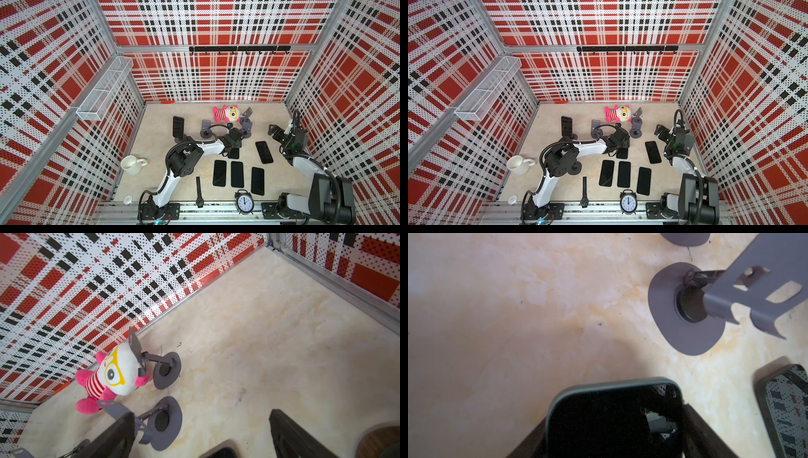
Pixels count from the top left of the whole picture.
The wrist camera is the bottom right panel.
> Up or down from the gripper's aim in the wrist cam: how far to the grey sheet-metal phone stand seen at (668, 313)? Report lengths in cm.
Jog 3.4 cm up.
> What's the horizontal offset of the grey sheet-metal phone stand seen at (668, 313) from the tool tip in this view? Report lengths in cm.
Probably 4.3 cm right.
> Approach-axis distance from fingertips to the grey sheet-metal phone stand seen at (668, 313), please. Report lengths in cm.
The grey sheet-metal phone stand seen at (668, 313) is 6.7 cm ahead.
